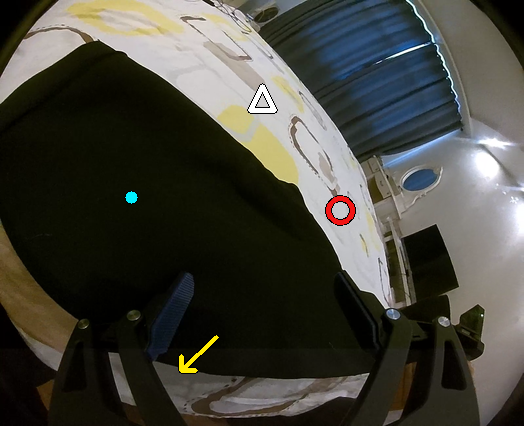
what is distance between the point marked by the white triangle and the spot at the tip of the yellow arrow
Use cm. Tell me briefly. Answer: Just about 49.8 cm.
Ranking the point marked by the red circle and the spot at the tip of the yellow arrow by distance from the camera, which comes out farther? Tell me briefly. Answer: The point marked by the red circle is further.
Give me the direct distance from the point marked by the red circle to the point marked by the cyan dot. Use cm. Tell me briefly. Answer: ~51.6 cm
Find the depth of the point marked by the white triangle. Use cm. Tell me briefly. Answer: Looks like 40.8 cm.
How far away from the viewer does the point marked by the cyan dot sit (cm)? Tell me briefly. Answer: That's 11.1 cm.
